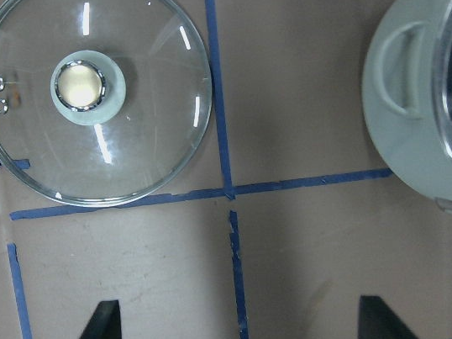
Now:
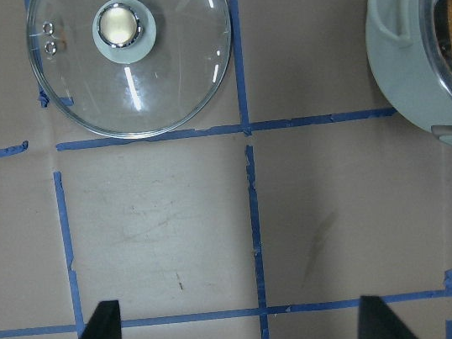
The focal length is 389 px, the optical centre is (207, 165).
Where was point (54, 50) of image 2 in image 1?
[5, 109]
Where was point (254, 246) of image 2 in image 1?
[239, 321]
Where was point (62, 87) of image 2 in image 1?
[16, 148]
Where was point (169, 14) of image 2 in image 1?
[140, 66]
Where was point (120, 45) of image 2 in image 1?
[83, 108]
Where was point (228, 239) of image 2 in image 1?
[210, 315]
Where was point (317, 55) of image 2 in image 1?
[306, 111]
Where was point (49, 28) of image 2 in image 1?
[0, 83]
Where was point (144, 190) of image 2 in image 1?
[114, 263]
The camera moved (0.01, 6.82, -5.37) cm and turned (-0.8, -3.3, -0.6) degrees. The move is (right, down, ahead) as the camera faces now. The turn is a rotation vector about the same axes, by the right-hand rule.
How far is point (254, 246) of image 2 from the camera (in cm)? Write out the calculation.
Same point in image 1: (239, 321)
Lens distortion: small
With the camera's turn undone = (239, 321) rotated by (0.8, 3.3, 0.6) degrees = (260, 316)
Shift in y = 316 - 246 = 70 px
Pixels from centre = 316 - 165 = 151 px
Depth = (focal length · move down - pixels from centre · move ahead) / shift = (389 · 6.82 - 151 · (-5.37)) / 70 = (2652.98 - (-810.87)) / 70 = 3463.85 / 70 = 49.5 cm
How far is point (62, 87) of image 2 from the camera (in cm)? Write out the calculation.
Same point in image 1: (16, 148)
Lens distortion: small
With the camera's turn undone = (16, 148) rotated by (0.8, 3.3, 0.6) degrees = (43, 141)
Shift in y = 141 - 87 = 54 px
Pixels from centre = 141 - 165 = -24 px
Depth = (focal length · move down - pixels from centre · move ahead) / shift = (389 · 6.82 - (-24) · (-5.37)) / 54 = (2652.98 - 128.88) / 54 = 2524.1 / 54 = 46.7 cm
